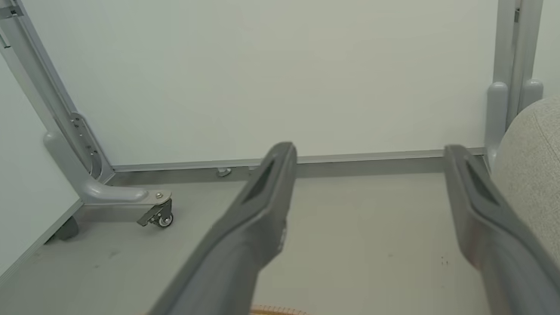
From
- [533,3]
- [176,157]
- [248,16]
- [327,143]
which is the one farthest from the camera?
[176,157]

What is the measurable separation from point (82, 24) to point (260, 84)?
1.218ft

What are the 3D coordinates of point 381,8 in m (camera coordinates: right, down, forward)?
(0.181, -0.269, 0.628)

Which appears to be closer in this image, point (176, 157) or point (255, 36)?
point (255, 36)

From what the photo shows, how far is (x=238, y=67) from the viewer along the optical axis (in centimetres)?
77.2

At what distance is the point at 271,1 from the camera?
67.5cm

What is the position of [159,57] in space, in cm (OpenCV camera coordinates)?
(-24.3, -20.7, 80.3)

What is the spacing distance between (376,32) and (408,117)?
0.638 ft

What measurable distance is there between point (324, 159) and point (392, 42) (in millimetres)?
318

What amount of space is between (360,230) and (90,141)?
2.206ft

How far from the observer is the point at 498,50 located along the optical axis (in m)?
0.610

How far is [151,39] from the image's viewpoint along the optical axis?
78.5 cm

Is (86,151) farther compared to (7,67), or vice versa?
(86,151)

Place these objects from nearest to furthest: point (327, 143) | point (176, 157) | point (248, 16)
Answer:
point (248, 16) → point (327, 143) → point (176, 157)

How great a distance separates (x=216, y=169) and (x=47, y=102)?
15.69 inches

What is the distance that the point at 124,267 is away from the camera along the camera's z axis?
828mm

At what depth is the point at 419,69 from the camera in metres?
0.674

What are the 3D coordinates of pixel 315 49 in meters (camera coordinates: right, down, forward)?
(0.068, -0.210, 0.707)

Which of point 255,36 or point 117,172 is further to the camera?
point 117,172

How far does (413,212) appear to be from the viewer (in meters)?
0.736

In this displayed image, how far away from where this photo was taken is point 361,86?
0.726 m

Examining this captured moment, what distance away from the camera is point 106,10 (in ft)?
2.525

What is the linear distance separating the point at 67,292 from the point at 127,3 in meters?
0.568
